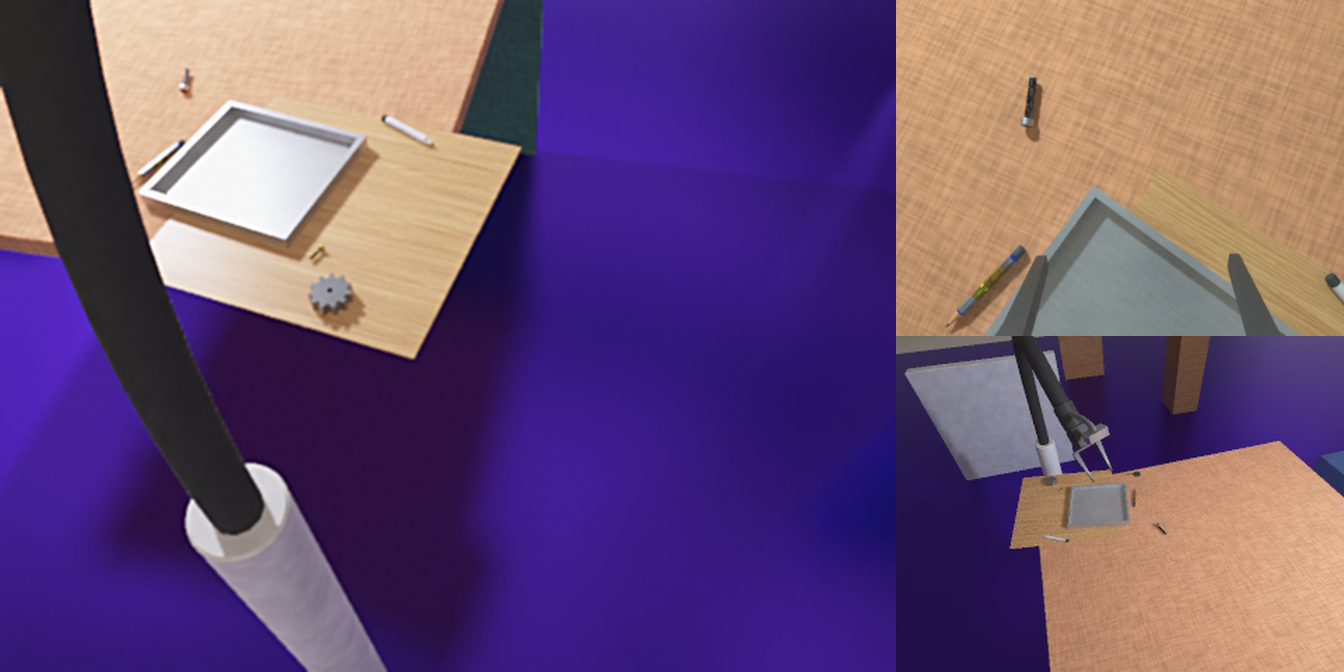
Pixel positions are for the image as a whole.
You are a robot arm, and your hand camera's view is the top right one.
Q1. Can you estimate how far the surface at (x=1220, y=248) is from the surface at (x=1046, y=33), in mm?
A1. Approximately 271 millimetres

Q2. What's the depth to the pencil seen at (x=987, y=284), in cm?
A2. Approximately 35.0 centimetres

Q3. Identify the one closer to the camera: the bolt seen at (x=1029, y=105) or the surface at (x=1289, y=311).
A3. The surface at (x=1289, y=311)

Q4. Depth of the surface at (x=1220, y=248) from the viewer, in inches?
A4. Approximately 13.3 inches

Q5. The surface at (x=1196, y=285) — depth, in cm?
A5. Approximately 33.2 centimetres

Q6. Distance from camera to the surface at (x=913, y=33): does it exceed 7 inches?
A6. Yep

